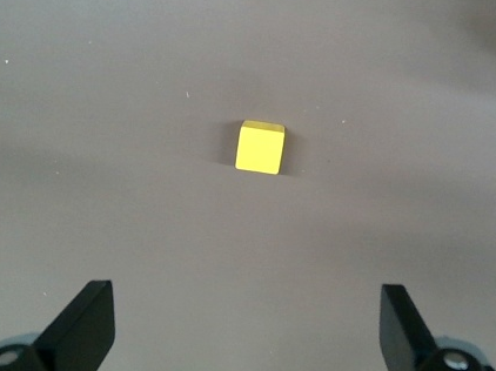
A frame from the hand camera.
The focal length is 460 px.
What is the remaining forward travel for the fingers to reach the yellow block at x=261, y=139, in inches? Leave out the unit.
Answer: 13.7
